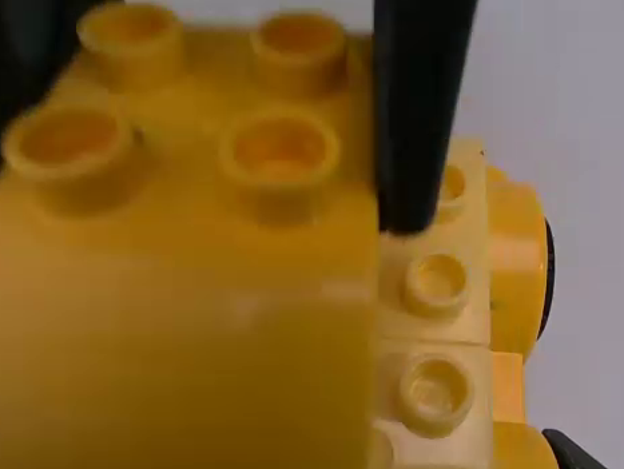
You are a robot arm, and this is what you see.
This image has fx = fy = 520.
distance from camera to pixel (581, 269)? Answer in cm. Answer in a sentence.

Relative to the camera, pixel (581, 269) sits at a depth of 12cm.

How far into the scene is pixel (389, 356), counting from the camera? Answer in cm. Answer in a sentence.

In this image, the depth of pixel (389, 356) is roughly 7cm.

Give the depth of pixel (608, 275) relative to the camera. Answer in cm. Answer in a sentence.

Measured from the camera, pixel (608, 275) is 11cm away.

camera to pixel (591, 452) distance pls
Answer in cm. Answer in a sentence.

From the lens, pixel (591, 452) is about 10cm away.

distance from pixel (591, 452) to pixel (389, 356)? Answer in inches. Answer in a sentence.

The distance from pixel (591, 452) to pixel (389, 356) is 2in.

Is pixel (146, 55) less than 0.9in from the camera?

No

